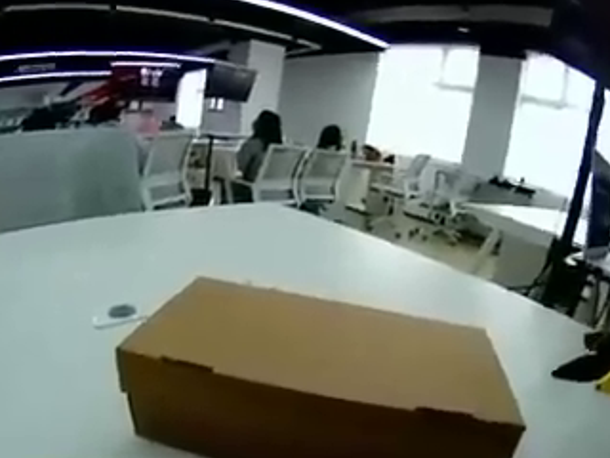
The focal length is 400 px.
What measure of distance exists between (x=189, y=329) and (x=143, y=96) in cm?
332.5

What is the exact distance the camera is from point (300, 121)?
6252 millimetres

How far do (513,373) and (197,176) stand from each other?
136.08 inches

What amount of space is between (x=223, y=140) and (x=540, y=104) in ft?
11.783

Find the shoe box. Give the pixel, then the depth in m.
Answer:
(319, 392), 0.246 m

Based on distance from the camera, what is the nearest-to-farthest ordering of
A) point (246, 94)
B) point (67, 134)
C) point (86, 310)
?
point (86, 310) < point (67, 134) < point (246, 94)

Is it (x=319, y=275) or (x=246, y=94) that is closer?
(x=319, y=275)

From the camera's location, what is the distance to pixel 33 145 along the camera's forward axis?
0.936m

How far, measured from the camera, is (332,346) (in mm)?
305

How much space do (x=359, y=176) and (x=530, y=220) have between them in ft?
8.555

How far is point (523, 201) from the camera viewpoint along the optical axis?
415.4cm

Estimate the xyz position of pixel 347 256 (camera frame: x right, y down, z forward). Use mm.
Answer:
(91, 58, 845)

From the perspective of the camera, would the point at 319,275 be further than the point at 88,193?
No

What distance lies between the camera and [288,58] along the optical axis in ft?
20.985

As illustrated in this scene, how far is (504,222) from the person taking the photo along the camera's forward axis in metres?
2.086

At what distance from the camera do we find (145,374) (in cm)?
26.6

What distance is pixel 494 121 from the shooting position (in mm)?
4507

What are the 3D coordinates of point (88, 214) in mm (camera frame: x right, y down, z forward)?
(-620, -68, 1040)
